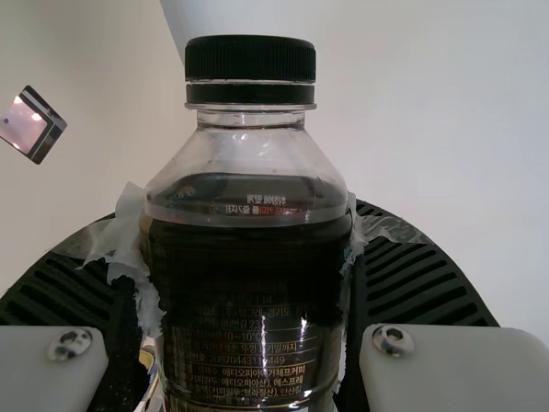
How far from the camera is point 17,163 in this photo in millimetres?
331

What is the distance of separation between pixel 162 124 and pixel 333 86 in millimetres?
267

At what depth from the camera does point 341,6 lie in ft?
1.38

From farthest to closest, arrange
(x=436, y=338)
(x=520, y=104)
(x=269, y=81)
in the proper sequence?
(x=520, y=104) > (x=269, y=81) > (x=436, y=338)

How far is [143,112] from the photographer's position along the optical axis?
0.49 meters

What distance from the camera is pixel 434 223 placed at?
2.451ft

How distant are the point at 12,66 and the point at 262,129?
1.011 feet

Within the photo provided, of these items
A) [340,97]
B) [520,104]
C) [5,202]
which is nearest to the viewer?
[5,202]

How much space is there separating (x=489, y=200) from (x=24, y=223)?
0.69m

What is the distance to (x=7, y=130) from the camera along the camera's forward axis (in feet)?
1.02

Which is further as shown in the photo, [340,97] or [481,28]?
[340,97]

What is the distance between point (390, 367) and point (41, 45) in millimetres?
381

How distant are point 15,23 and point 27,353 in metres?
0.33

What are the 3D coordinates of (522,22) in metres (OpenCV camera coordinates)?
(0.262, -0.194, 0.372)

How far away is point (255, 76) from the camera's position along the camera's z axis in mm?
92

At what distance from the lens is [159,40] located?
46.7 centimetres

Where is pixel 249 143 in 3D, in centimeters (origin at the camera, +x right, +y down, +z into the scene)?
(-0.7, -1.7, 9.8)

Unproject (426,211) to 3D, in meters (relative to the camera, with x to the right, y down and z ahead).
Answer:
(0.304, 0.011, 0.721)

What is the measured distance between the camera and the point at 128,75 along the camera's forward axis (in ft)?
1.43

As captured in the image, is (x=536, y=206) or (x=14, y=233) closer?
(x=14, y=233)

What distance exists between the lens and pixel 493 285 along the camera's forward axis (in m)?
0.90

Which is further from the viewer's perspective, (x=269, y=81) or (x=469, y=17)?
(x=469, y=17)

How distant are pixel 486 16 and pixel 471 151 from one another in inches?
8.98
